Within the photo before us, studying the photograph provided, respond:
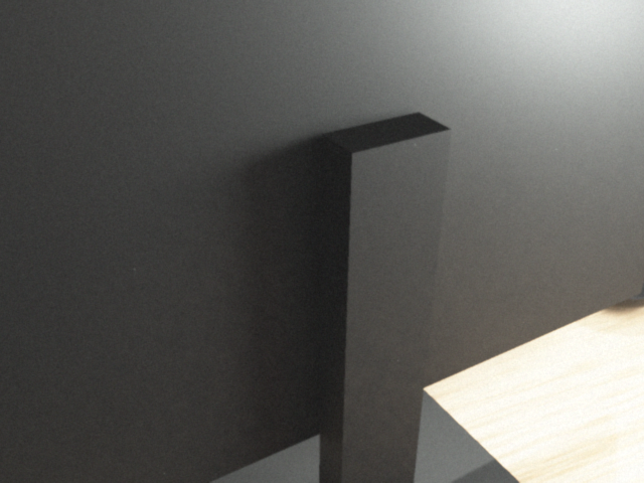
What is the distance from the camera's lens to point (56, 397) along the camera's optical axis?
329mm

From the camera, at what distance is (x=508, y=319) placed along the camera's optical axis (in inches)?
19.21

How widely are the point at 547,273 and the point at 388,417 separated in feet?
0.497

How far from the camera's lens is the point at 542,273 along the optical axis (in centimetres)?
48.4

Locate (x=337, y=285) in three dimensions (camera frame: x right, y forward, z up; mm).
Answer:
(8, 364, -22)

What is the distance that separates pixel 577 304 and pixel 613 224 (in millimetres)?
63

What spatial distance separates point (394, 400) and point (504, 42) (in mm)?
202

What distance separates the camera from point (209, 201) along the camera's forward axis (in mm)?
324

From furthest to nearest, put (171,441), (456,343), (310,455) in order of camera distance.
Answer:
1. (310,455)
2. (456,343)
3. (171,441)

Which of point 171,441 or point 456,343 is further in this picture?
point 456,343

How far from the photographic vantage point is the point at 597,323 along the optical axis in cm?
67.7

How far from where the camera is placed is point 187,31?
0.284 m

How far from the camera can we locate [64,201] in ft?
0.950

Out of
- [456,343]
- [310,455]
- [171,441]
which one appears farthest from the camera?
[310,455]

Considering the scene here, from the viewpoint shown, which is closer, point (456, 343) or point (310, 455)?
point (456, 343)

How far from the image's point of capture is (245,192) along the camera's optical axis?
33.2 cm

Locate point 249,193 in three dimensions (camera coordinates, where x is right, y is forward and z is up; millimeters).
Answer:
(-33, 333, 22)

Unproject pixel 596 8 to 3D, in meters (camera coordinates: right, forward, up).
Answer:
(0.147, 0.396, 0.125)

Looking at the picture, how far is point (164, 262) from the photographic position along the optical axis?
0.326 m

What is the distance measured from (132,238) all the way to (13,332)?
6.1cm

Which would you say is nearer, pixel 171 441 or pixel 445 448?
pixel 171 441

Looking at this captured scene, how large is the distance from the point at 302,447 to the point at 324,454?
0.099 meters

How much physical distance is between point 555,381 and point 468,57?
34.2cm
